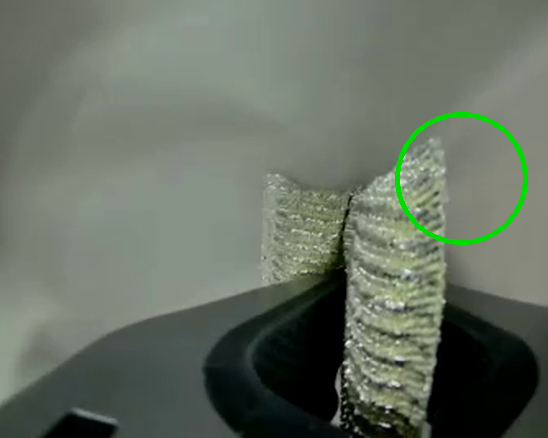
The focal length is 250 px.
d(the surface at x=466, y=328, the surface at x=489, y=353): 0.4 inches
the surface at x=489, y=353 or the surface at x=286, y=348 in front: the surface at x=489, y=353
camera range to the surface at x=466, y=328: 2.1 inches
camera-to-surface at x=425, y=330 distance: 2.6 inches
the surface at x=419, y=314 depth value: 2.6 inches
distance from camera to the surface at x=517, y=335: 1.8 inches
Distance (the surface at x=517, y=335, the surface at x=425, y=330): 1.0 inches
